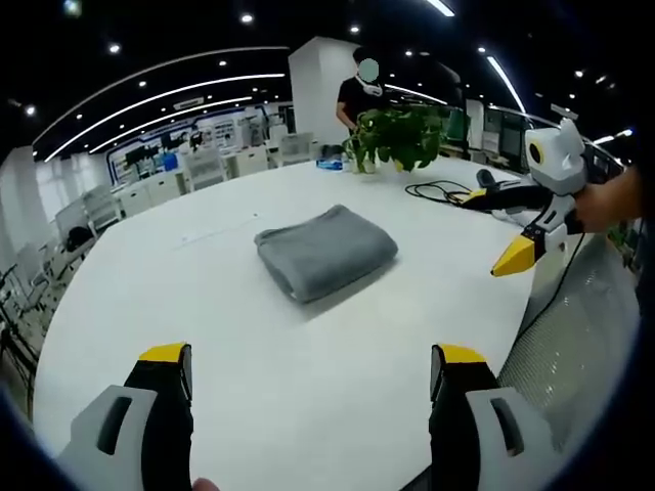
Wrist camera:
Question: The spot at (197, 209) closer than 100 cm to the lens? (yes/no)
Answer: Yes.

Question: The spot at (405, 138) closer than 47 cm to the lens? (yes/no)
Answer: No.

Question: The spot at (329, 367) closer than 50 cm to the lens? (yes/no)
Answer: Yes.

Question: The spot at (223, 371) closer than 40 cm to the lens? (yes/no)
Answer: Yes.

Question: The spot at (231, 331) closer than 20 cm to the lens? (yes/no)
Answer: No.

